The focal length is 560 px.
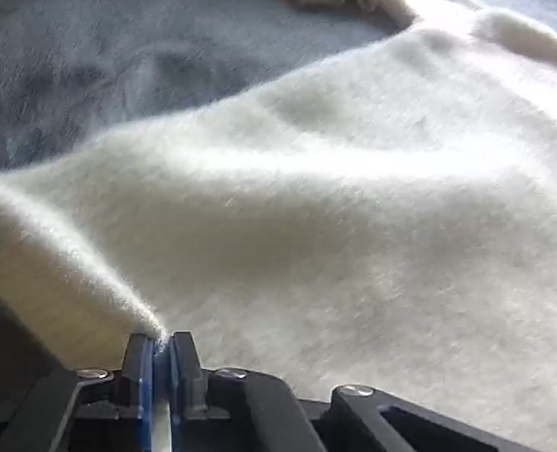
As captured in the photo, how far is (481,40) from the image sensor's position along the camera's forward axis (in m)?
0.427

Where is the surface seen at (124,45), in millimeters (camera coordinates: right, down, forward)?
(-85, -103, 306)

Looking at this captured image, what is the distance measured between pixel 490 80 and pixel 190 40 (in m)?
0.211

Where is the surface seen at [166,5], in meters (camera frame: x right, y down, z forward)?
(-0.069, -0.145, 0.352)

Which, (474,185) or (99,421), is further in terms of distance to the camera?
(474,185)

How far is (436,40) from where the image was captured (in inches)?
15.20

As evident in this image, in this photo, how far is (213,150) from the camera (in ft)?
0.744

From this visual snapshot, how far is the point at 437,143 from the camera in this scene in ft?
0.987

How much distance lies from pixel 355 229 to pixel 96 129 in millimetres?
126

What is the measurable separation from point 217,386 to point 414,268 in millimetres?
148

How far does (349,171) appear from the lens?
0.807 ft

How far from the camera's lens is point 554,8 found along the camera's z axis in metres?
0.812

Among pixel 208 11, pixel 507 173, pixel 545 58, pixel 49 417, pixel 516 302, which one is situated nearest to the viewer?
pixel 49 417

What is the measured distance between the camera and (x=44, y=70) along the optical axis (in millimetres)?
268

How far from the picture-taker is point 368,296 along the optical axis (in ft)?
0.717

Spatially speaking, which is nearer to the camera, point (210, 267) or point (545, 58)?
point (210, 267)

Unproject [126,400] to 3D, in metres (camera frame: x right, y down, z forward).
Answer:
(-0.027, 0.033, 0.101)

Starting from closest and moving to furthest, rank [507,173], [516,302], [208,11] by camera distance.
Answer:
[516,302]
[507,173]
[208,11]

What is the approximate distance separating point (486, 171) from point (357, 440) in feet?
0.795

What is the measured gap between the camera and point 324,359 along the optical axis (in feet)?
0.649

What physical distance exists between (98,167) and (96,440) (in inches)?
4.99

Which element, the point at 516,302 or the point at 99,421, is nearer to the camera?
the point at 99,421

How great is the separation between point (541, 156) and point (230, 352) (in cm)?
25.6
